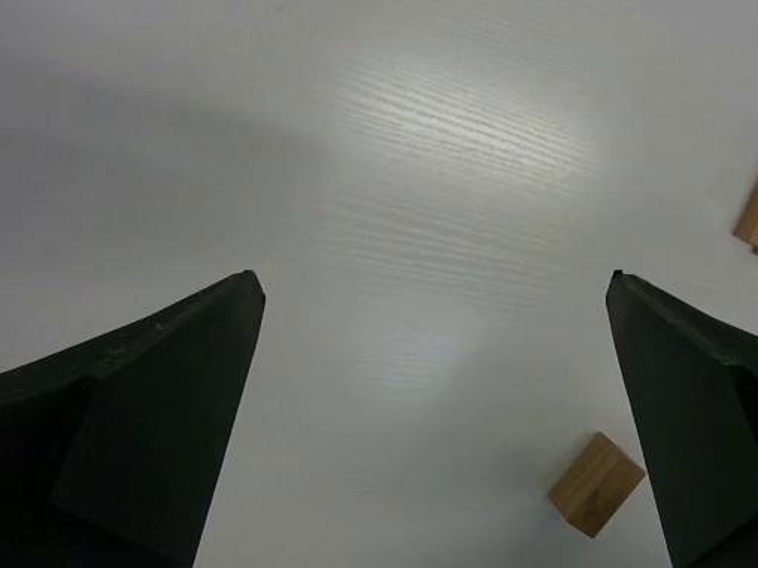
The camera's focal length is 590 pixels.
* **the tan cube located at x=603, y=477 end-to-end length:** 2.3 in.
